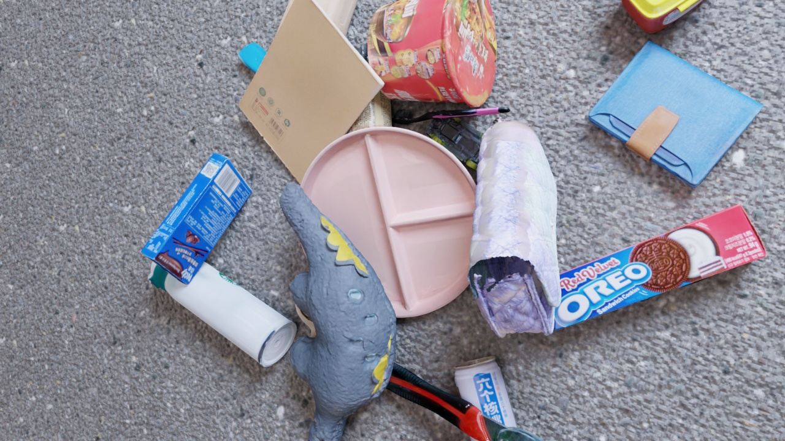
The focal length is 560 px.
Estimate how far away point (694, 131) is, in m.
0.56
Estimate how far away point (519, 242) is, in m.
0.51
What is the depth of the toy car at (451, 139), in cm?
65.9
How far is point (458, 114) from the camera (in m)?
0.63
